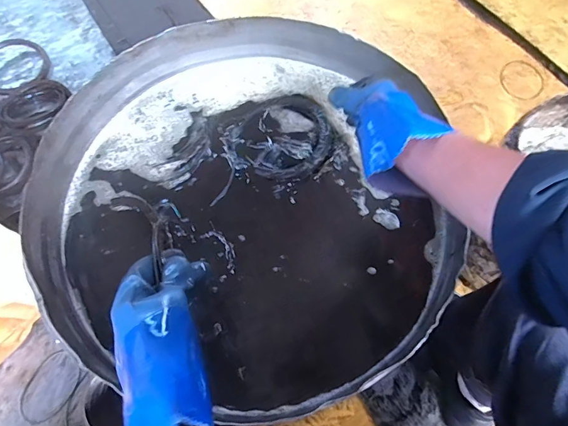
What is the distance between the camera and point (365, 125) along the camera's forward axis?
17.60 inches

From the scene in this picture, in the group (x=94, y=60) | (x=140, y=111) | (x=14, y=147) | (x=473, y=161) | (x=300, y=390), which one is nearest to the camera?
(x=473, y=161)

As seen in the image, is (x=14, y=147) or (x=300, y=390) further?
(x=14, y=147)

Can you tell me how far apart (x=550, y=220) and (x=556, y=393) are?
0.188 meters

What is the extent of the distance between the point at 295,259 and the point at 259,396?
178mm

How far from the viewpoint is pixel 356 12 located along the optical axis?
1071 millimetres

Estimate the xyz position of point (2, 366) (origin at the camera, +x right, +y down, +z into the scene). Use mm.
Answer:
(-527, 287, 719)

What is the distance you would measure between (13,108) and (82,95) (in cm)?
48.8

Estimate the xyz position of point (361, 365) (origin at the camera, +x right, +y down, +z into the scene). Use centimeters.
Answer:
(9.8, 19.3, 49.5)

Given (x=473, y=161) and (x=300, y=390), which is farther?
(x=300, y=390)

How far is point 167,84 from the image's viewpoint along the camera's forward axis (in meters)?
0.637

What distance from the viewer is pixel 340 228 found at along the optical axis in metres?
0.557

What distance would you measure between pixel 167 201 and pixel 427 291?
38.5 centimetres

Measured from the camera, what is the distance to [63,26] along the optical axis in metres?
1.004

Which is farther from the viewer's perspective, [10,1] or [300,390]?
[10,1]

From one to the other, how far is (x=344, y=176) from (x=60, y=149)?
0.397 m

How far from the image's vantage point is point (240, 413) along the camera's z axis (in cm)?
45.2

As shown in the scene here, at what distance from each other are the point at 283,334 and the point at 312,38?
0.445 meters

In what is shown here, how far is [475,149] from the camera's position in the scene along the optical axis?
360 millimetres

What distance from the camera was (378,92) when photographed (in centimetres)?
46.6

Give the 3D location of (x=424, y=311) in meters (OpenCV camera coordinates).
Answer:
(0.182, 0.128, 0.508)

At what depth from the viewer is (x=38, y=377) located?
0.698m

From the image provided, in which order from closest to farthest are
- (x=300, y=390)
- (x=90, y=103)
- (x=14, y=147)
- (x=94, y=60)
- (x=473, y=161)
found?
(x=473, y=161) → (x=300, y=390) → (x=90, y=103) → (x=14, y=147) → (x=94, y=60)
